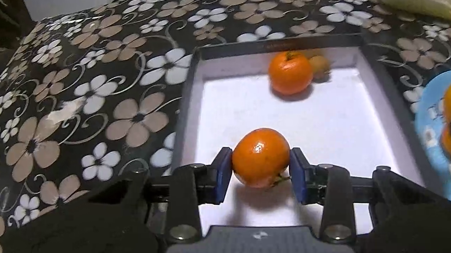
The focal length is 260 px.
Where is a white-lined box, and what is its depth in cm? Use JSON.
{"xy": [332, 118], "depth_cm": 23.5}
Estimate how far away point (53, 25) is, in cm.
44.1
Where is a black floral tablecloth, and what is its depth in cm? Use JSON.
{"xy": [104, 69], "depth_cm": 31.2}
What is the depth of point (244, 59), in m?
0.27
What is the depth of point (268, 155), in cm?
14.3
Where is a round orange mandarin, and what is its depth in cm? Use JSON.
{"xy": [261, 157], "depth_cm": 14.2}
